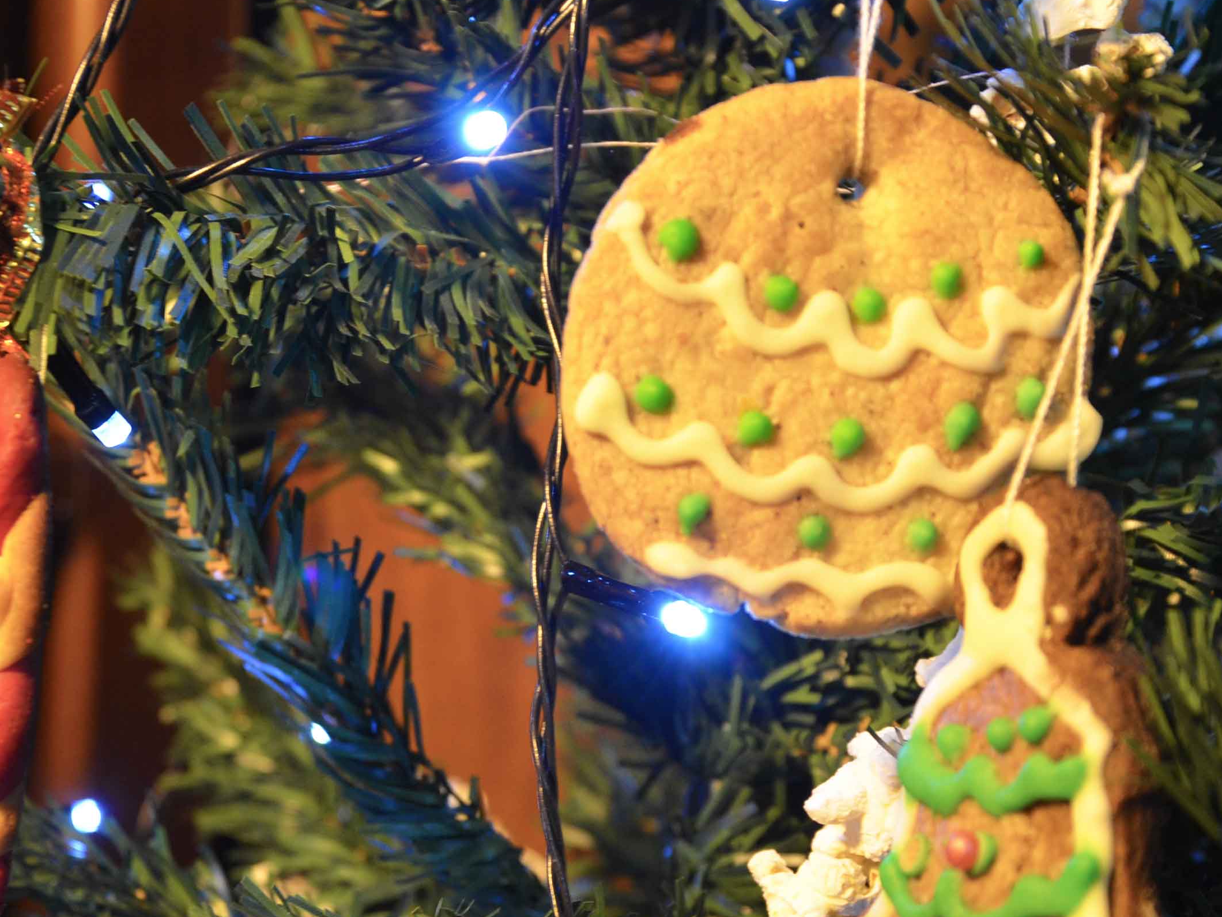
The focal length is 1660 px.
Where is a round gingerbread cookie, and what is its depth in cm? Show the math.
Location: (818, 356)
Edges: (720, 608), (916, 100)
Span in pixels = √((916 − 720)² + (608 − 100)²) = 544 px
Physical span ≈ 7.0 cm
Depth = focal length × physical span / span in pixels = 1660 × 7.0 / 544 = 21.4 cm
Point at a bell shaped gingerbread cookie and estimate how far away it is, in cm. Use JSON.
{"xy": [1014, 874], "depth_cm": 19.5}
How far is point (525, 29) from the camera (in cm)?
29.4
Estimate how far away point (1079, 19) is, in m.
0.223
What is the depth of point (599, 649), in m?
0.324
